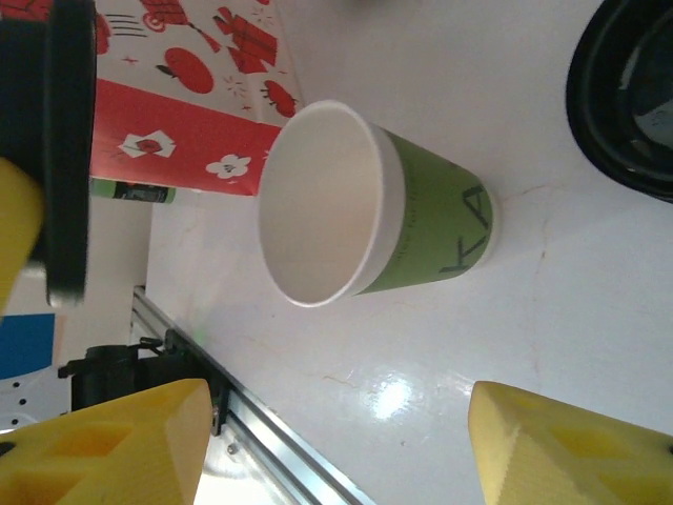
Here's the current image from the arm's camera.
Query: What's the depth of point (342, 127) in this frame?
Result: 184 millimeters
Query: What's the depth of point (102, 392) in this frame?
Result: 436 millimeters
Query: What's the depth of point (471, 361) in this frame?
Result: 237 millimeters
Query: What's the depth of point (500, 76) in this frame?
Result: 229 millimeters
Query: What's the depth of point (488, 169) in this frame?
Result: 233 millimeters
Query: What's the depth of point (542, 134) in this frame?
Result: 210 millimeters
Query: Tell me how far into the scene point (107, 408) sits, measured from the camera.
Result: 75 millimeters
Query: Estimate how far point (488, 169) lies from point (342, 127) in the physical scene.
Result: 97 millimeters
